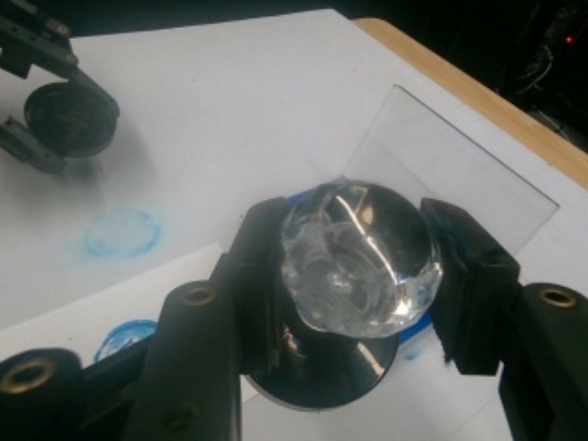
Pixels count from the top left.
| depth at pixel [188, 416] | 2 in. |
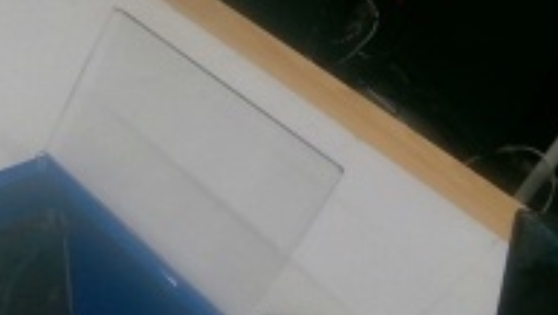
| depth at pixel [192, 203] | 11 in. |
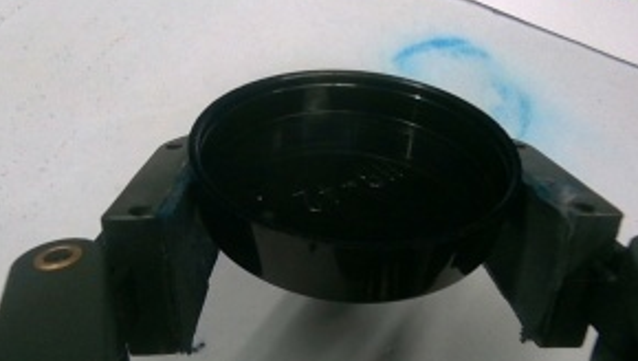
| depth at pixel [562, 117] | 6 in. |
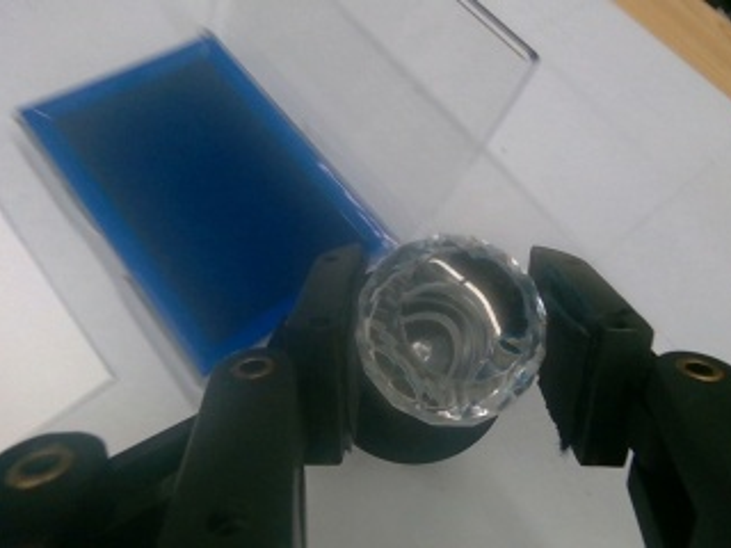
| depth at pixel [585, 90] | 10 in. |
